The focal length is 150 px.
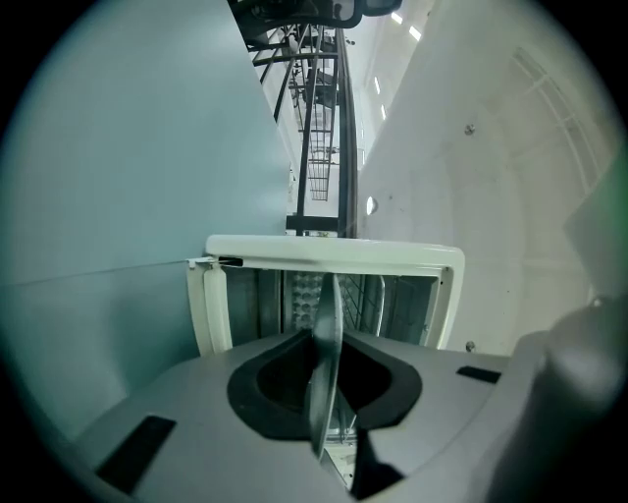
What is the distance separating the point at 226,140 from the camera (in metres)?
0.144

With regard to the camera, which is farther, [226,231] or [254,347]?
[226,231]

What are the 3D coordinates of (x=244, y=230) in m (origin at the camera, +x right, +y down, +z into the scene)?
(-0.116, -0.041, 0.225)

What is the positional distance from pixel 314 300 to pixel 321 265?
266 millimetres

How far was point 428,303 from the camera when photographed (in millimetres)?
126

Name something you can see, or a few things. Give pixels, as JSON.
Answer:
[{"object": "rack", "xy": [372, 296]}]

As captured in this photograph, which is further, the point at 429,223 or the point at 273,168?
the point at 429,223

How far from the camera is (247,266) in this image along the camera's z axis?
0.120 meters

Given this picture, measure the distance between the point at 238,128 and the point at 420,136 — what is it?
379.4 centimetres

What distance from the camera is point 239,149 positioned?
0.178m

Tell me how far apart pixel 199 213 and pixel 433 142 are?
3.792 meters

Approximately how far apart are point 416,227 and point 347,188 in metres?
3.620

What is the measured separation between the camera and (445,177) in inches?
85.40

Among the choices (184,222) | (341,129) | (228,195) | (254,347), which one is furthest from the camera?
(341,129)

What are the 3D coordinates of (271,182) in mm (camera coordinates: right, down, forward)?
(-106, -173, 320)

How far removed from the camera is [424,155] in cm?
241.2

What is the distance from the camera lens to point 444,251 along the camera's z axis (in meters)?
0.106

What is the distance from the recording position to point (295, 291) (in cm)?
36.2
